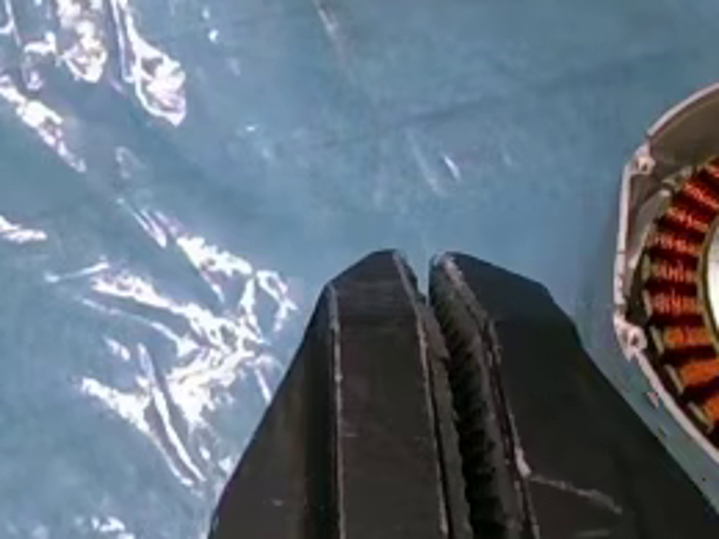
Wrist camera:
Operator: Going by depth from the camera, is the spot at (316, 48) the nearer one relative to the spot at (344, 360)?
Robot: No
Operator: Give the depth of the spot at (311, 51) relative to the camera.
Robot: Roughly 0.235 m from the viewpoint.
Operator: Compute the depth of the spot at (197, 393) in camera coordinates.
Robot: Its depth is about 0.188 m.
Operator: Distance from camera: which is greater, the spot at (438, 515) or the spot at (4, 87)?
Robot: The spot at (4, 87) sits farther back.
Operator: Determine the distance from the spot at (316, 48) to the spot at (554, 518).
Robot: roughly 0.182 m
Operator: Looking at this photo, what's the depth of the spot at (554, 518)?
Robot: Maybe 0.066 m.
